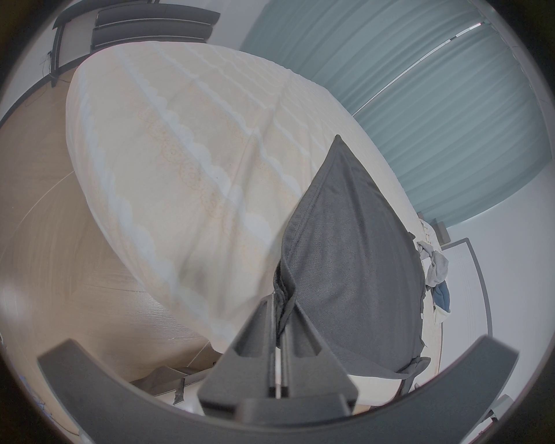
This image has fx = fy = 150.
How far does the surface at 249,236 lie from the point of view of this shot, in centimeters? 11.5 centimeters.
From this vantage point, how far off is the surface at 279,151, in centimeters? 18.0 centimeters.
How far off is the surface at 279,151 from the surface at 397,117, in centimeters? 166.0 centimeters.
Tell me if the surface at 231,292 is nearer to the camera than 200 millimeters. Yes.
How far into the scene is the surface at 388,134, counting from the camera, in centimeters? 111.5 centimeters.
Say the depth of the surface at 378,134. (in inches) 45.9 inches.
